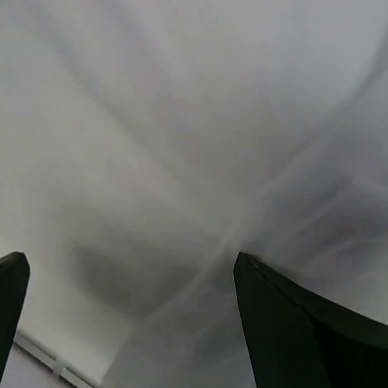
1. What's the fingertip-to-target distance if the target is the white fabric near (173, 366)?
Approximately 7.6 cm.
